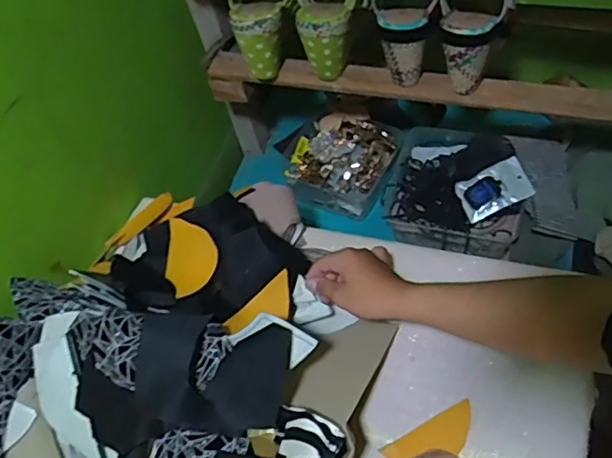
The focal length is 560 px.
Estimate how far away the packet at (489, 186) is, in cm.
81.7
